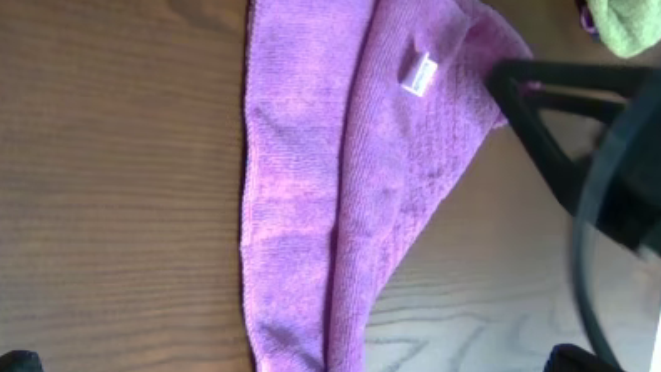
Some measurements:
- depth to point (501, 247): 18.4 inches.
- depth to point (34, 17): 7.4 inches.
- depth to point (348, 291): 12.3 inches.
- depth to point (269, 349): 11.4 inches.
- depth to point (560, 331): 23.0 inches.
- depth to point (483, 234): 17.4 inches.
